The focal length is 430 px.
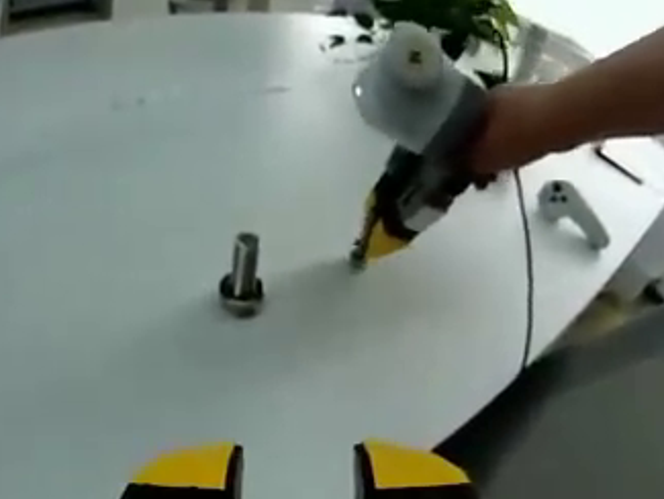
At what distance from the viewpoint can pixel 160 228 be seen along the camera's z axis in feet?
1.262

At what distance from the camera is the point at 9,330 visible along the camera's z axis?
0.854 feet

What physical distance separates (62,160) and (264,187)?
0.246m

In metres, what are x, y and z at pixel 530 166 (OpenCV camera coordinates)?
(0.362, -0.149, 0.721)

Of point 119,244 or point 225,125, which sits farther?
point 225,125

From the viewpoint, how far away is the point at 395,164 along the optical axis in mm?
355

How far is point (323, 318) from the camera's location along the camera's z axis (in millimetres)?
352

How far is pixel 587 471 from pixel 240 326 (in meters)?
0.281

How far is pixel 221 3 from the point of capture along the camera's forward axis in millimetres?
3307

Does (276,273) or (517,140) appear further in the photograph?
(276,273)

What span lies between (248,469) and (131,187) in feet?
1.031

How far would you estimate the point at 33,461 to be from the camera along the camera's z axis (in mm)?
200

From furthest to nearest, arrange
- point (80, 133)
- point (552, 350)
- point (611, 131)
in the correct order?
point (80, 133) → point (552, 350) → point (611, 131)

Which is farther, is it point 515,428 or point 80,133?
point 80,133

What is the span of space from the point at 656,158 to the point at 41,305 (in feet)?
5.801

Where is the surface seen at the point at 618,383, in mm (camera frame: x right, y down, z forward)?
(255, 115, 309)

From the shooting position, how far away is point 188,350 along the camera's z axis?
0.297 m

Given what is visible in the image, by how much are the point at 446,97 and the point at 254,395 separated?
23.4cm

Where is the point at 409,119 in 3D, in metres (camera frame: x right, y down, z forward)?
(0.050, -0.082, 0.263)

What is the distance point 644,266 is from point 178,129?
226.8 cm

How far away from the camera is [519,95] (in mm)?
265

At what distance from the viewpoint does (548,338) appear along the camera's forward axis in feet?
1.298

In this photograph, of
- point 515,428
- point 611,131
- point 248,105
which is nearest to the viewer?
point 611,131
